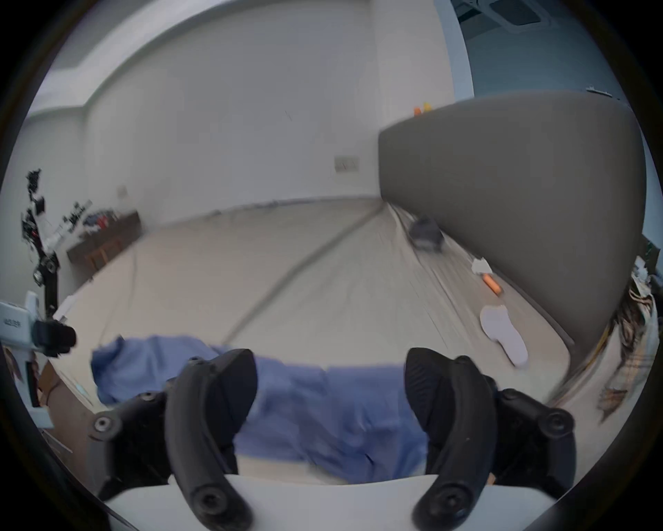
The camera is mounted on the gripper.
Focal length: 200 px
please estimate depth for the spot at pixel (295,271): ~52.2 centimeters.
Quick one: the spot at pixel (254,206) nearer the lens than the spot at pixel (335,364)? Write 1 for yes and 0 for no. 0
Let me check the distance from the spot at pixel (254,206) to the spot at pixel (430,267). ~130.2 centimeters.
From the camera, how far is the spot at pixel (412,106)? ~75.1 centimeters.
